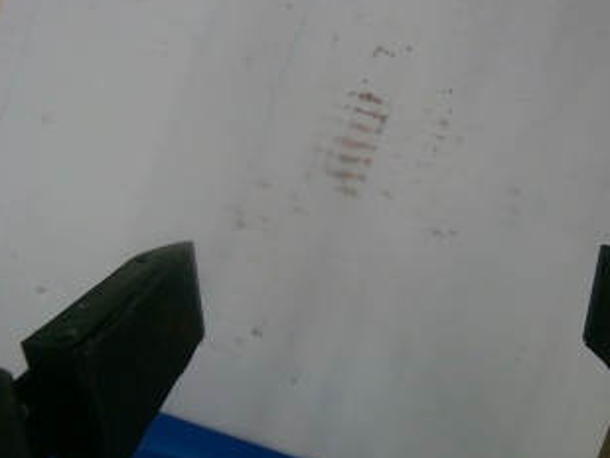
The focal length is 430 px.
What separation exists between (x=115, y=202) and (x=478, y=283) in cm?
25.4

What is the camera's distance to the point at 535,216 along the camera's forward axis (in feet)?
0.905

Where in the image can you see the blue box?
[218, 455]

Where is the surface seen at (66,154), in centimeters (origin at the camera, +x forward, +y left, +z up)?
(31.0, 16.2, 5.1)

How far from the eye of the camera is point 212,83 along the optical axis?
0.298m

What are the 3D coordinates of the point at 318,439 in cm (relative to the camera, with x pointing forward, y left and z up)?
(29.3, -1.0, -14.5)

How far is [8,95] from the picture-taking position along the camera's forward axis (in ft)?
1.025

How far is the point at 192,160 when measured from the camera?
30.0cm

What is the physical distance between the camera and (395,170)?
0.937 feet

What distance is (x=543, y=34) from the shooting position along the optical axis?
0.273 m

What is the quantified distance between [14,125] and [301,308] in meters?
0.232

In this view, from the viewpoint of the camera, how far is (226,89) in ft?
0.974

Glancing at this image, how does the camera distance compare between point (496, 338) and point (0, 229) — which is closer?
point (496, 338)

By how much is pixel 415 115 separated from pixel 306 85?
0.249 ft

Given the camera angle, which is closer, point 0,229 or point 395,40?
point 395,40

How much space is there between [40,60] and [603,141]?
1.266 ft

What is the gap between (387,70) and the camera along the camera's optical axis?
0.285 meters
